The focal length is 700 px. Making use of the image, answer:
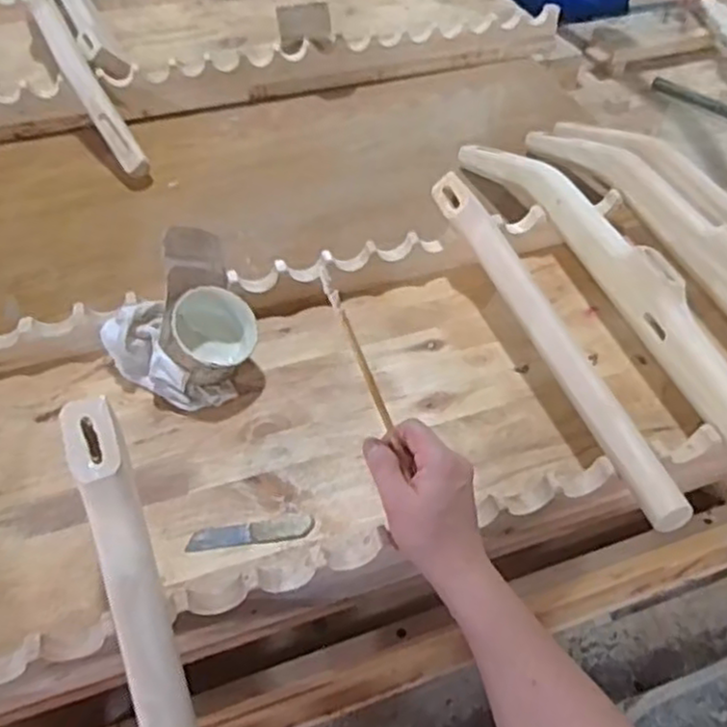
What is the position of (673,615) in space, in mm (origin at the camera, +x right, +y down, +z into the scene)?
(331, 269, 712)

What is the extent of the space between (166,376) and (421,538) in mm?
312

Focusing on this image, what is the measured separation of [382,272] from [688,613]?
0.491 metres

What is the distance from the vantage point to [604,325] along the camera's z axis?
728mm

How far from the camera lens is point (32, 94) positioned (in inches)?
39.40

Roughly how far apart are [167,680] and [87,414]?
185mm

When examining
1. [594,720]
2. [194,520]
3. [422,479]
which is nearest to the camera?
[594,720]

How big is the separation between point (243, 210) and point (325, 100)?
289mm

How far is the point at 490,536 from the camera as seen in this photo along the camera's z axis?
1.843 feet

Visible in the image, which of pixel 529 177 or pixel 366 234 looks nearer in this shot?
pixel 529 177

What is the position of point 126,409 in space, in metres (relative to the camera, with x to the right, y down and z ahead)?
(-0.221, 0.045, 0.667)

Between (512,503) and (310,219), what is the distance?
51.9cm

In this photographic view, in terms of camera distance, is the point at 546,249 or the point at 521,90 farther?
the point at 521,90

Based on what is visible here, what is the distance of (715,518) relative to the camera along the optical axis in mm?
686

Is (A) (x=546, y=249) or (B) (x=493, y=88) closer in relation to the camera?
(A) (x=546, y=249)

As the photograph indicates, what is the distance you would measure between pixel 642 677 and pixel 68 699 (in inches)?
20.56

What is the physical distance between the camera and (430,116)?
105.1 cm

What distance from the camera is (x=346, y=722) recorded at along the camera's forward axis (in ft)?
2.153

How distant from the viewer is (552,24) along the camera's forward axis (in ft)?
3.734

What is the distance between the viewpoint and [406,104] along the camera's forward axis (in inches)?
42.66

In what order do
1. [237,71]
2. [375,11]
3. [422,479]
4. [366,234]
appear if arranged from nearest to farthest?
[422,479]
[366,234]
[237,71]
[375,11]

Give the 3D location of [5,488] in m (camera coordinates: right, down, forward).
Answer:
(-0.307, 0.109, 0.615)

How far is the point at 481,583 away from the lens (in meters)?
0.449
